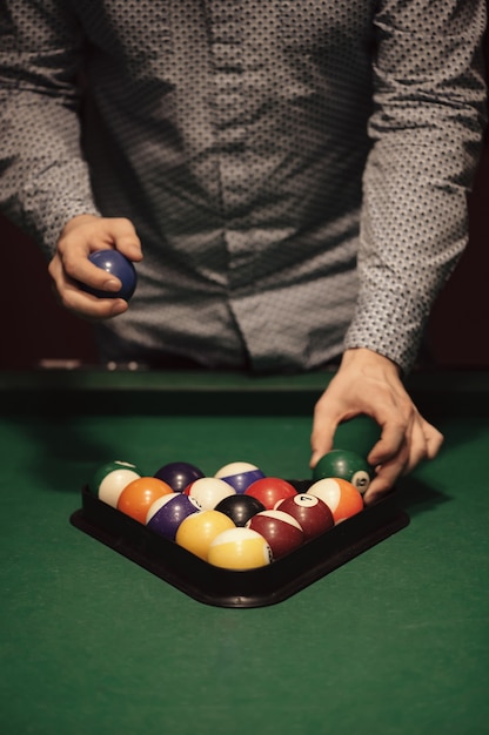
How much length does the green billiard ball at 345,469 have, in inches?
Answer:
2.3 in
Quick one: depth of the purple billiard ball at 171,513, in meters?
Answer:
1.296 m
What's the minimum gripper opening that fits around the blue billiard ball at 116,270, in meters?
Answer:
0.057 m
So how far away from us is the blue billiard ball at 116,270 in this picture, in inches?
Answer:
54.2 in
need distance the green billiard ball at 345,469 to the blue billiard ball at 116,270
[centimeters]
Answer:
30.9 cm
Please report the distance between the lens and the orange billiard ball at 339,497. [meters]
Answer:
1.339 m
